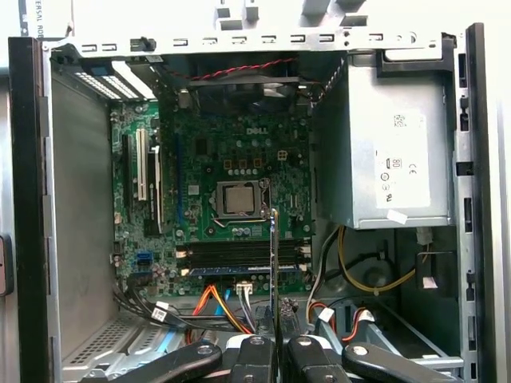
Give an estimate of the overall length of the white label seen at <402, 169>. (in m) A rough figure will do.
Answer:
0.08m.
Determine whether the white label seen at <402, 169> is narrower than 0.026m.
Answer:
No.
What's the distance to the motherboard from the camera position? (in m) A rough figure will do.
Answer:
0.39m.
Depth estimate for the white label seen at <402, 169>, please. (in m) A rough figure will do.
Answer:
0.25m.
